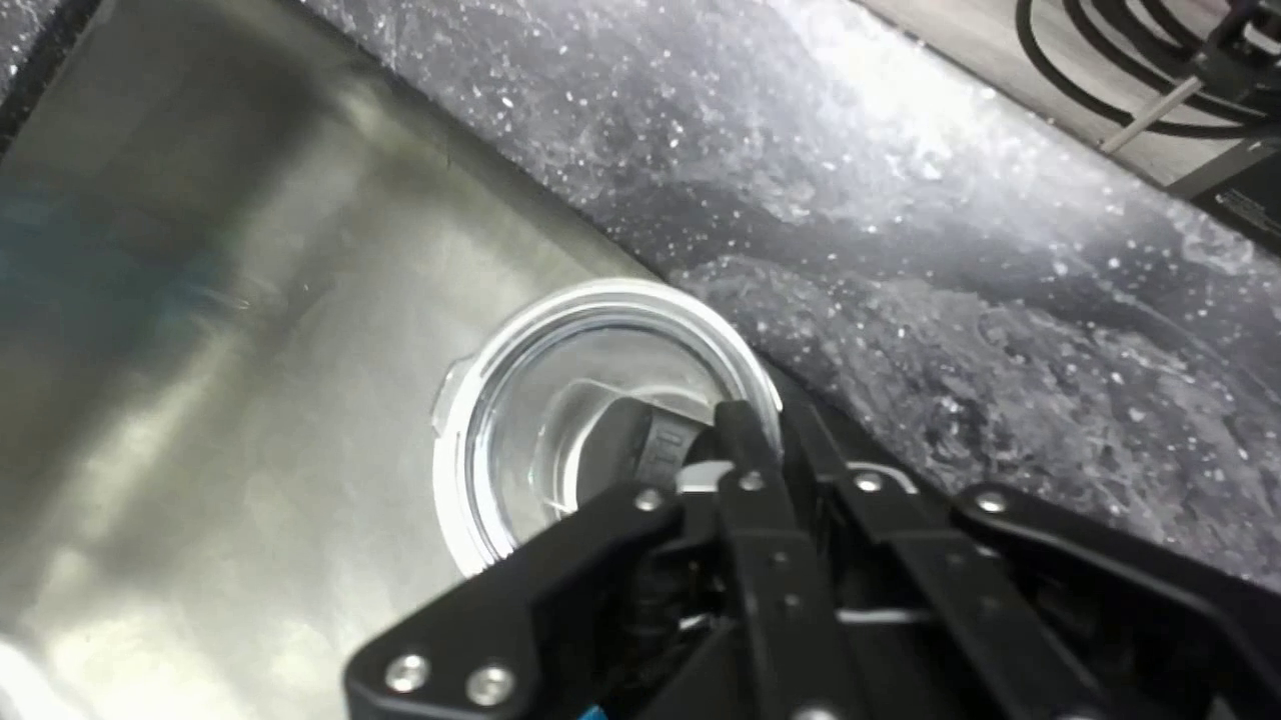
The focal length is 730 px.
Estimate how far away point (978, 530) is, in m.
0.12
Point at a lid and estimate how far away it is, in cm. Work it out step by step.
Pixel: (615, 343)
Edge pixels: (434, 466), (744, 341)
Size in pixels = √((744 - 434)² + (466 - 341)²) = 334 px
Actual size ≈ 8.6 cm
Depth = focal length · actual size / size in pixels = 730 · 8.6 / 334 = 18.8 cm
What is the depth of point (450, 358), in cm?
35.6
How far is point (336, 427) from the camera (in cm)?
37.1
